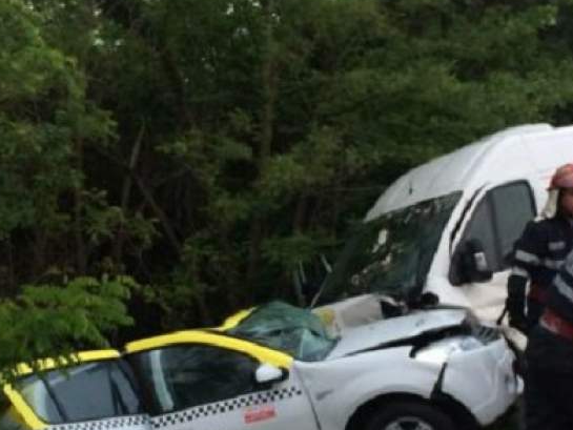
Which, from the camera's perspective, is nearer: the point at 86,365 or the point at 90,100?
the point at 86,365

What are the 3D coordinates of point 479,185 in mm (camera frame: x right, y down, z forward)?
(1533, -233, 9530)

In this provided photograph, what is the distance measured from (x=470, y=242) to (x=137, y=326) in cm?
514

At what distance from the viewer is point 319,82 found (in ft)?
39.8

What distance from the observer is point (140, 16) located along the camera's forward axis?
1216 centimetres

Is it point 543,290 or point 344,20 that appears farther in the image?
point 344,20

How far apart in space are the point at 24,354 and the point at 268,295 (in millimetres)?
6555

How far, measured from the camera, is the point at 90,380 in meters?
7.92

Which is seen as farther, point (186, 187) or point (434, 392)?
point (186, 187)

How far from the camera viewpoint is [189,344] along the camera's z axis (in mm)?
7785

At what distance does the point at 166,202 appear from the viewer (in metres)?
13.4

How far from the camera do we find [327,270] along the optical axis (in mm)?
11982

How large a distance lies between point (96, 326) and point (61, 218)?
570 cm

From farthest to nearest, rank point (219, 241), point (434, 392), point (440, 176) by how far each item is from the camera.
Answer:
point (219, 241)
point (440, 176)
point (434, 392)

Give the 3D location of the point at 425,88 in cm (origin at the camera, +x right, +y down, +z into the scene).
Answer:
(134, -121, 1163)

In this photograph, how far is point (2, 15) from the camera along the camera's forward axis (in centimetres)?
752

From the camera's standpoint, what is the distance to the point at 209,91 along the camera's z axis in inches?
493

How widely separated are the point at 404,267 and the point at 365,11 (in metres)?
3.22

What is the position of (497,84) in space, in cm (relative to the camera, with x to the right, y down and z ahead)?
(218, -134, 1242)

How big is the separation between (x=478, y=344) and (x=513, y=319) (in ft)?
1.18

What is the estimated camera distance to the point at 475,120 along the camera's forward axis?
12.0m

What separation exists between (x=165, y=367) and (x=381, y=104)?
198 inches

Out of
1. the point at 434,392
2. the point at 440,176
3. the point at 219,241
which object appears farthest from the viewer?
the point at 219,241
